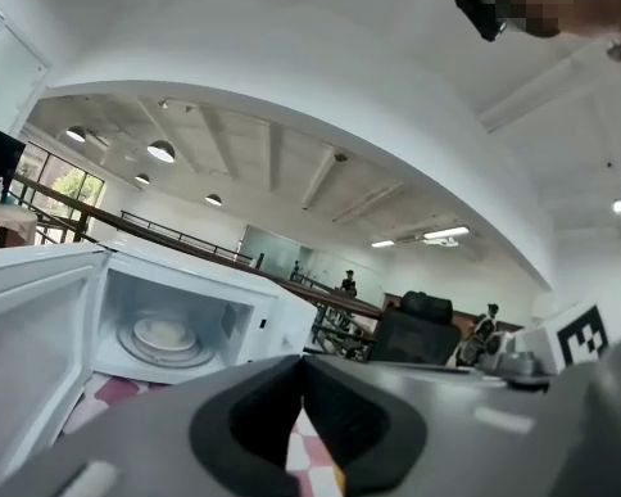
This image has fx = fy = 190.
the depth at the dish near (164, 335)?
0.37 m or so.

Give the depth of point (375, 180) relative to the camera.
Around 4.17 m.

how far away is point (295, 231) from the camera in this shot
Roughly 6.04 m.

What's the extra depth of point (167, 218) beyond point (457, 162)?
That's about 3.13 m.

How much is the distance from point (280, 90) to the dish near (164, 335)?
Around 1.73 m, point to point.

